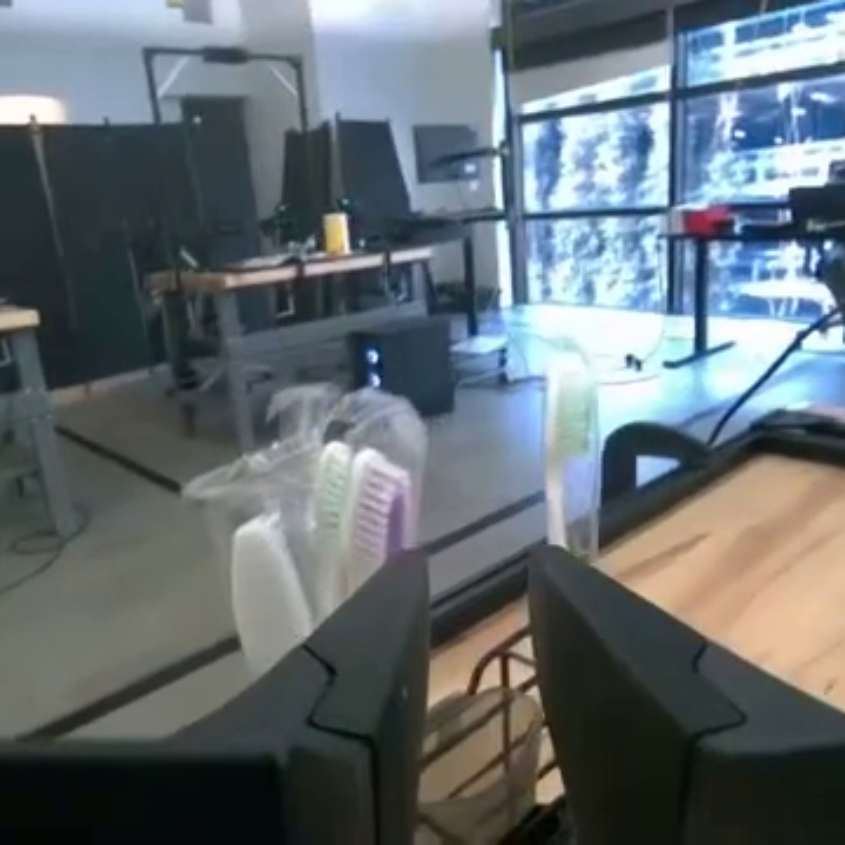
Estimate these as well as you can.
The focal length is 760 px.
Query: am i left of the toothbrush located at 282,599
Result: No.
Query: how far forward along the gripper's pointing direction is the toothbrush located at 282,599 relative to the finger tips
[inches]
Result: 2.1 in.
